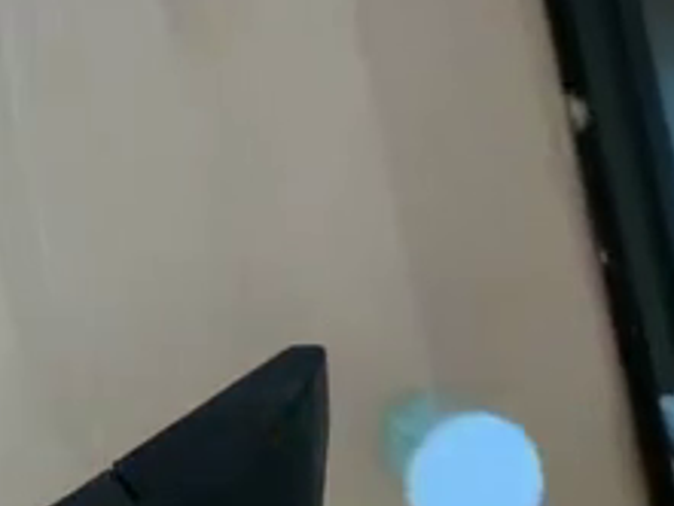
Q1. The point at x=272, y=394 or the white-capped pale bottle at x=474, y=483, farther from camera?
A1. the white-capped pale bottle at x=474, y=483

Q2. Checking: how far is the point at x=215, y=38 from my camera right now (centimetres)? No need to be exact. Say it as you would aloud.
A2. twenty-five centimetres

Q3. Okay, the point at x=312, y=504 versus the point at x=83, y=47: which one's closer to the camera?
A3. the point at x=312, y=504

